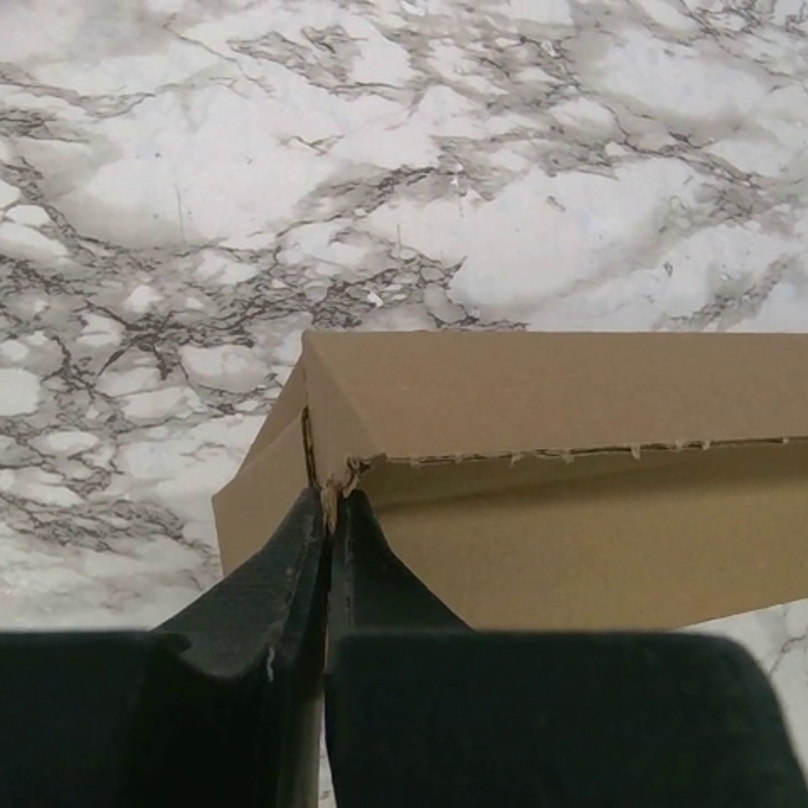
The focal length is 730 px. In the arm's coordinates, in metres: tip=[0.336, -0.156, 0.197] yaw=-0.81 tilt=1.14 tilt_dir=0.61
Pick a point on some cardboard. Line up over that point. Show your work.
Cardboard: at (618, 480)
Going straight down, the gripper lands at: (222, 553)
Gap right in the picture ~ 0.086 m
Gap up in the picture ~ 0.012 m
Picture right, in the arm's axes = (cos(yaw), sin(yaw)) = (cos(-0.81), sin(-0.81)) = (0.689, -0.724)
Picture up, in the arm's axes = (-sin(yaw), cos(yaw)) = (0.724, 0.689)
Move = gap right * picture right + gap up * picture up = 0.086 * (0.689, -0.724) + 0.012 * (0.724, 0.689) = (0.068, -0.054) m
New position = tip + move = (0.336, -0.156) + (0.068, -0.054) = (0.404, -0.210) m
Distance to move = sqrt(0.068**2 + (-0.054)**2) = 0.087 m
Lined up to begin with (within 0.02 m)? 0.087 >= 0.02, so no
